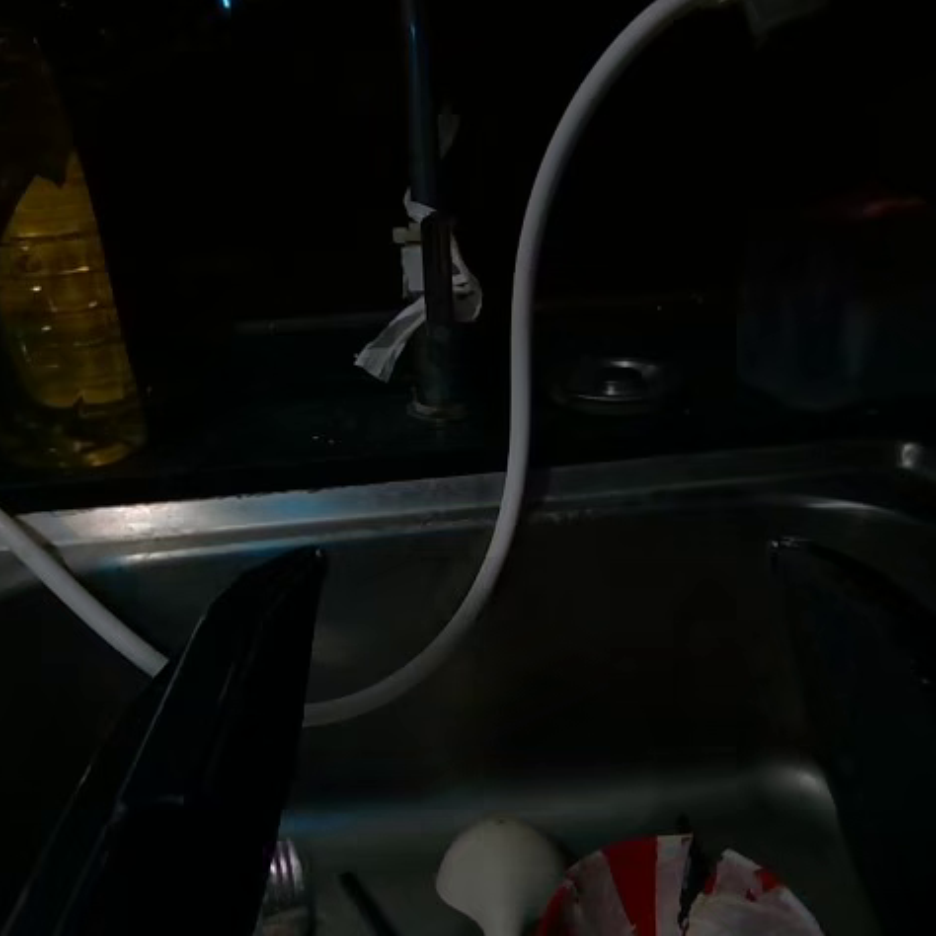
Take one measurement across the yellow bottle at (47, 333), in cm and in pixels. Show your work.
True size: about 13.5 cm
Endpoints: (16, 205), (80, 466)
Apparent size = sqrt((80 - 16)^2 + (466 - 205)^2) = 269 px
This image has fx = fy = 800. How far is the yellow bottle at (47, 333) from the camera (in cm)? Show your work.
Distance = focal length * true size / apparent size = 800 * 13.5 / 269 = 40.1 cm
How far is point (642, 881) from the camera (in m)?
0.390
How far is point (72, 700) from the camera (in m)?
0.391
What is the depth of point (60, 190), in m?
0.390
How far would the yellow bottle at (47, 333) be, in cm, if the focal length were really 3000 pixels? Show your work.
Distance = focal length * true size / apparent size = 3000 * 13.5 / 269 = 150.6 cm
